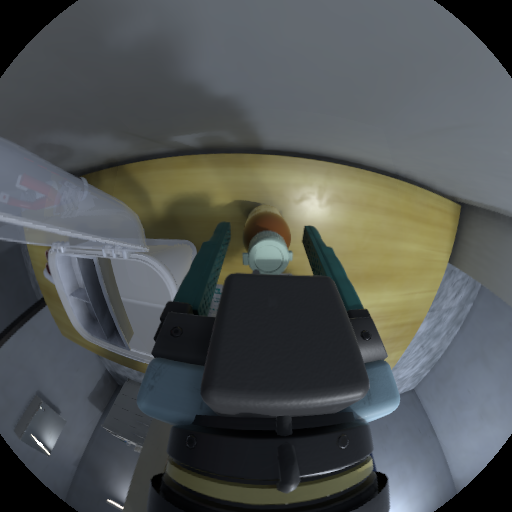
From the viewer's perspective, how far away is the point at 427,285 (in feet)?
0.847

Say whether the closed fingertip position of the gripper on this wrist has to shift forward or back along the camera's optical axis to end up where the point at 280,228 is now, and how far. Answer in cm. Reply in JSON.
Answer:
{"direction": "back", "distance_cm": 3.0}

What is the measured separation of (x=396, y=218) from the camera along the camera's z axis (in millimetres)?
219

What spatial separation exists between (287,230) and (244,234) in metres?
0.034

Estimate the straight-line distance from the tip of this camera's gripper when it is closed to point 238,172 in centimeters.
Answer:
9.4

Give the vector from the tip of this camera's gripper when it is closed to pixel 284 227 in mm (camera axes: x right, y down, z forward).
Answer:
(12, 0, -26)

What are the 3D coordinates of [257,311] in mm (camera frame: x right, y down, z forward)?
(0, 12, 40)

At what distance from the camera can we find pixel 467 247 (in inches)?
7.53

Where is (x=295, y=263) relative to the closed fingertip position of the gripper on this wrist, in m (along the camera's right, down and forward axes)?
(0.043, 0.032, 0.082)

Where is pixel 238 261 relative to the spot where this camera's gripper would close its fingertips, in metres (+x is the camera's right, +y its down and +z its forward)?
(-0.033, 0.029, 0.084)

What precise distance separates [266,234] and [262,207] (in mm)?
82

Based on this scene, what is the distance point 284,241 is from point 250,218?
0.047 m

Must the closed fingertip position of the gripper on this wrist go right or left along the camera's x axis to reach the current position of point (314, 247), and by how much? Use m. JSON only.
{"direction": "right", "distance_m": 0.032}

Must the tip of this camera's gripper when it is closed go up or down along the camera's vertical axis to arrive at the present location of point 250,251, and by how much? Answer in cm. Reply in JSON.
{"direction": "down", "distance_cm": 1.9}

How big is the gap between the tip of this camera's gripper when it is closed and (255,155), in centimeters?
10.4

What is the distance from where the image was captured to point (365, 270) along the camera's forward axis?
0.820 feet

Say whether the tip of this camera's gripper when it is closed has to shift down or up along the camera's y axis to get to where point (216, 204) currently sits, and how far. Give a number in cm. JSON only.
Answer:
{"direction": "up", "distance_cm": 4.2}

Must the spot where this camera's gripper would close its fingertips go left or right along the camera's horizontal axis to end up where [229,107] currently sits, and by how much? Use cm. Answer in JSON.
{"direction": "left", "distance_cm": 2.5}

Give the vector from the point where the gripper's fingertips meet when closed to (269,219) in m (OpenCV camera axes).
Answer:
(0.000, -0.006, -0.027)

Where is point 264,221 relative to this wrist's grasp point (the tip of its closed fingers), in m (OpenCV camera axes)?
(-0.004, -0.004, -0.029)
